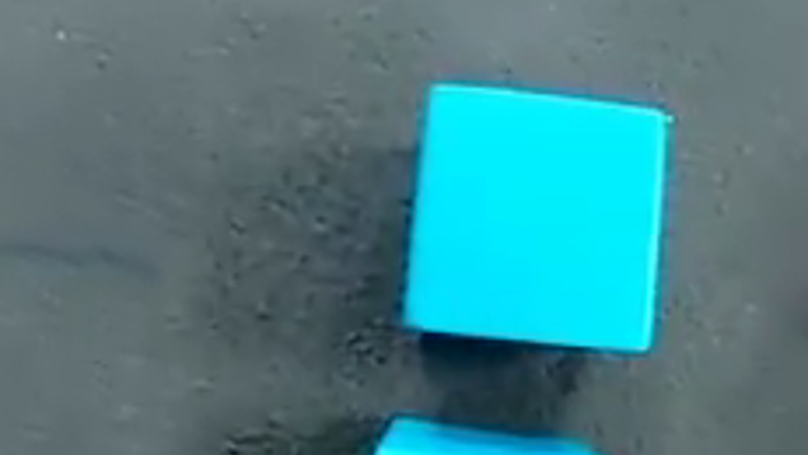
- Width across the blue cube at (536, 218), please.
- 2.9 cm
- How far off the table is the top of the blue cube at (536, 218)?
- 3.0 cm
